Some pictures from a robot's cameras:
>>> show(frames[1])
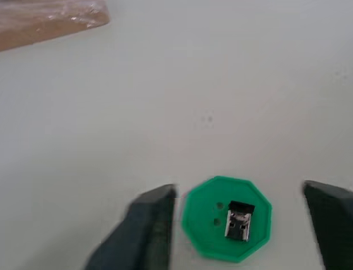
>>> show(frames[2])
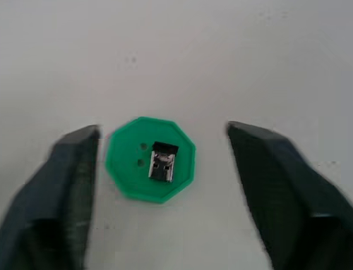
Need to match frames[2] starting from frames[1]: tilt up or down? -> down
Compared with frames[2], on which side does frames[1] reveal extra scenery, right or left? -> left
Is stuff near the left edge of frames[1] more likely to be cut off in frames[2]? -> yes
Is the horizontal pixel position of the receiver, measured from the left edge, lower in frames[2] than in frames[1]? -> yes
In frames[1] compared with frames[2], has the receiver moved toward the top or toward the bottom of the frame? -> toward the bottom
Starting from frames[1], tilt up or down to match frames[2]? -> down
